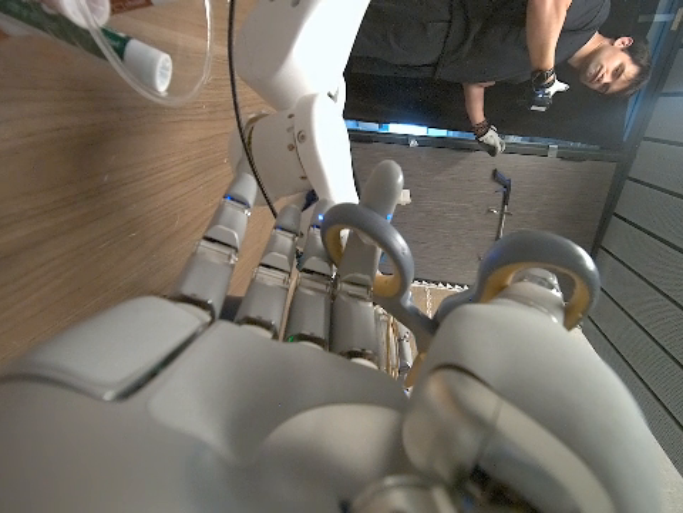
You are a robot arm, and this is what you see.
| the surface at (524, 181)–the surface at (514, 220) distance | 0.2 m. |
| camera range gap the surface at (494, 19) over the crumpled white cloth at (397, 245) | Not visible. |
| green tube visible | Yes. |
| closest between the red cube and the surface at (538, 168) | Not in view. |
